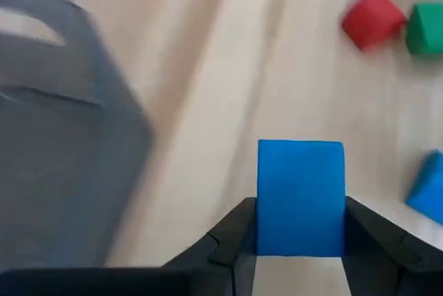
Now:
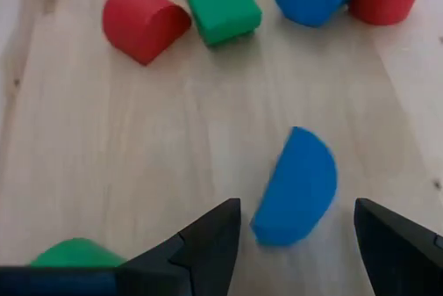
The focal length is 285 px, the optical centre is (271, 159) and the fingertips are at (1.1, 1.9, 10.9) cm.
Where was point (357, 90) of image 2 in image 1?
out of view
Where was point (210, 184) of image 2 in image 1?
[392, 150]
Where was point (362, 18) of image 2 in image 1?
out of view
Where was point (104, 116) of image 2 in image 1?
[328, 79]
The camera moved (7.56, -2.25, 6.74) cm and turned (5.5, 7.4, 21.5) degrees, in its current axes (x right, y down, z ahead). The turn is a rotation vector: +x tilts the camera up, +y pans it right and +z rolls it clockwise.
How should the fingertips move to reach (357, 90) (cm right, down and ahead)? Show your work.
In image 1: out of view, so can't triangulate
Estimated depth ≈ 14.0 cm
Right of the camera = (x - centre x) · depth / focal length = (357 - 271) · 14.0 / 285 = 4.2 cm
Down from the camera = (y - centre y) · depth / focal length = (90 - 159) · 14.0 / 285 = -3.4 cm
Offset = (right, down, depth) - fingertips = (4.2, -3.4, 14.0) - (1.1, 1.9, 10.9) = (3.1, -5.3, 3.1) cm
Would closing now pinch that exact spot? no
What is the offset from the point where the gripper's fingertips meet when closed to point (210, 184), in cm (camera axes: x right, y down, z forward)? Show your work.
In image 1: (392, 150)
Lens distortion: small
Without the rotation = (392, 150) rotated by (-5.5, -7.4, -21.5) degrees = (345, 142)
Shift in x = 345 - 210 = 135 px
Pixels from centre = 345 - 271 = 74 px
Depth = (focal length · move right - pixels from centre · move ahead) / shift = (285 · 7.56 - 74 · 6.74) / 135 = (2154.6 - 498.76) / 135 = 1655.84 / 135 = 12.3 cm
Right of the camera = (x - centre x) · depth / focal length = (210 - 271) · 12.3 / 285 = -2.6 cm
Down from the camera = (y - centre y) · depth / focal length = (184 - 159) · 12.3 / 285 = 1.1 cm
Offset = (right, down, depth) - fingertips = (-2.6, 1.1, 12.3) - (1.1, 1.9, 10.9) = (-3.7, -0.8, 1.4) cm
Would closing now pinch that exact spot? maybe
